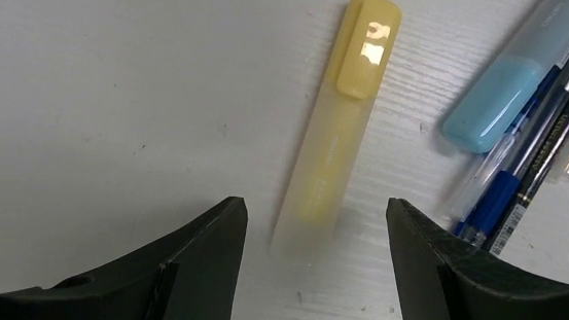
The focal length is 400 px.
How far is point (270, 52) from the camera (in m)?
0.173
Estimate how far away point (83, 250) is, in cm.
16.6
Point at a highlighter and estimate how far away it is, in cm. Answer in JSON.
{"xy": [372, 20], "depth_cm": 16.4}
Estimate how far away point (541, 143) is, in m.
0.187
